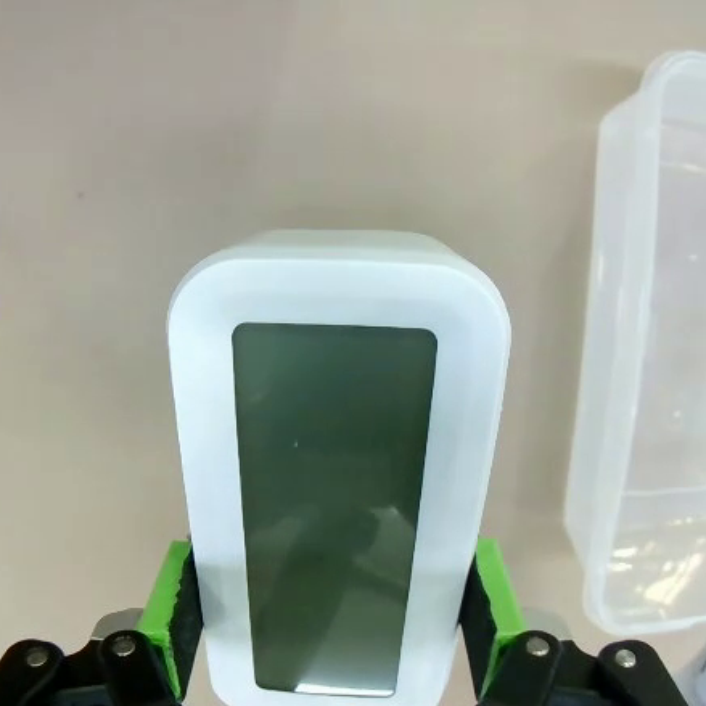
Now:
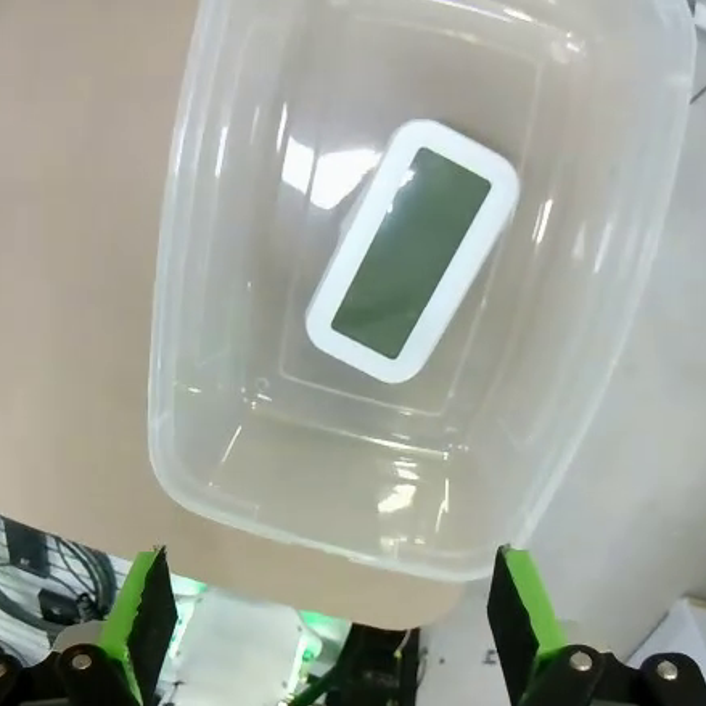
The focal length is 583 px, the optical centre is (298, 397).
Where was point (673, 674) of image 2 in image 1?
on the gripper
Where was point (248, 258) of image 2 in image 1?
[574, 398]
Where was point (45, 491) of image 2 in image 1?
hidden
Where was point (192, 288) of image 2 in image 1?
[614, 441]
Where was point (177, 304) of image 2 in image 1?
[624, 459]
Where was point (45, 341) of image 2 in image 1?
hidden
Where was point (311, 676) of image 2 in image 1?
out of view
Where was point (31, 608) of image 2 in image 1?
out of view
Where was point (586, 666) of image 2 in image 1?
on the gripper
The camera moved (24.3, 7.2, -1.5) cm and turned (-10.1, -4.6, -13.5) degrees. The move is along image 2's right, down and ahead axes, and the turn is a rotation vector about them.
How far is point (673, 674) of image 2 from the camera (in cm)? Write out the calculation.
Same point in image 1: it moves with the camera, so can't triangulate
Estimated depth ≈ 8.0 cm
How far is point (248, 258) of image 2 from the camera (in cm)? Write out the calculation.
Same point in image 1: (574, 398)
Lens distortion: too large to triangulate
Estimated depth ≈ 35.2 cm
